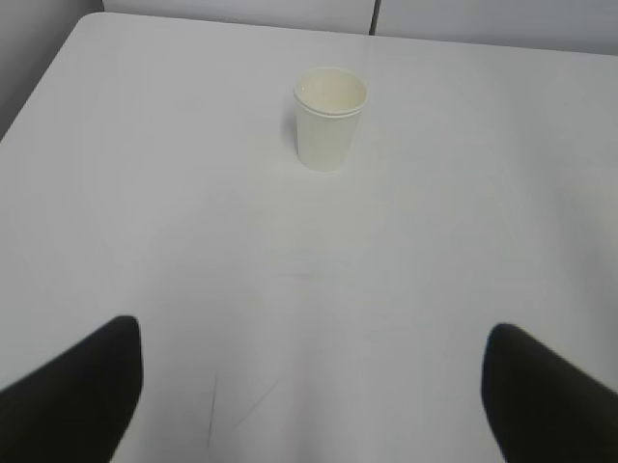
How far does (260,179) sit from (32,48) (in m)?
0.367

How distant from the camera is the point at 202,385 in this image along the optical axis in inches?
12.89

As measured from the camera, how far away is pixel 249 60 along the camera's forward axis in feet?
1.967

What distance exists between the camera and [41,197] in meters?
0.425

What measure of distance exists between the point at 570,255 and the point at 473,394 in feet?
0.567

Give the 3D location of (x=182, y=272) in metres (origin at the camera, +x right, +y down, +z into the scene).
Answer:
(-0.103, 0.046, 0.385)

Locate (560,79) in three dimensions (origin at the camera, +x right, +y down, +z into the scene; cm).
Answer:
(32.3, -17.5, 61.5)

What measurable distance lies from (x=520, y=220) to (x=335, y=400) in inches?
9.86

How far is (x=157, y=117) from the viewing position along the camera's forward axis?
0.510 meters

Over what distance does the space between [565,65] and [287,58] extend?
1.215ft

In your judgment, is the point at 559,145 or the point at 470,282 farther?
the point at 559,145

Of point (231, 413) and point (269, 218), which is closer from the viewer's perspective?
point (231, 413)

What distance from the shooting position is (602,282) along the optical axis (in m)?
0.410

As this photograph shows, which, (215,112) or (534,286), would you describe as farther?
(215,112)

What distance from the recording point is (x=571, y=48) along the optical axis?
27.18 inches

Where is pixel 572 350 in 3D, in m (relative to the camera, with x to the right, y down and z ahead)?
(0.201, 0.103, 0.367)

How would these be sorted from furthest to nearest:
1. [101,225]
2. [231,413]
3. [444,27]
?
[444,27], [101,225], [231,413]

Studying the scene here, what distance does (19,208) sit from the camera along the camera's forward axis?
0.415 metres

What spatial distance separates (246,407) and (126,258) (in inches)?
6.27

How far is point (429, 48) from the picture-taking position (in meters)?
0.645

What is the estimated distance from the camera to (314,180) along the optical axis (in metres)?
0.467

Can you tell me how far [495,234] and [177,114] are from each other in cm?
34.8

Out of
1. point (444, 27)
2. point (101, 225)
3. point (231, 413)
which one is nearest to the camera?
point (231, 413)
